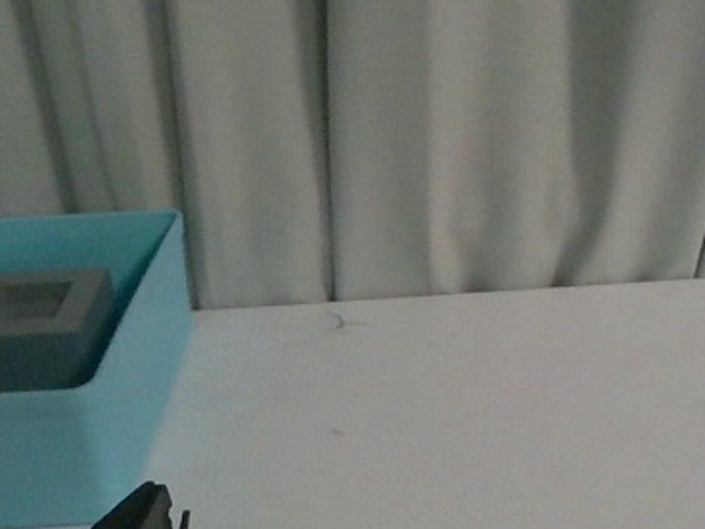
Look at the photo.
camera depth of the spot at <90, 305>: 51.6 cm.
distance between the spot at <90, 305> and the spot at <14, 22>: 20.5 cm.
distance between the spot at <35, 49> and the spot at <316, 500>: 37.4 cm.
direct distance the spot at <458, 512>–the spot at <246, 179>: 30.8 cm.
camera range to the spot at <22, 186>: 60.5 cm.
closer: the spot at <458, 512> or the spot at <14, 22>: The spot at <458, 512>.
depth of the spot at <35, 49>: 56.8 cm.
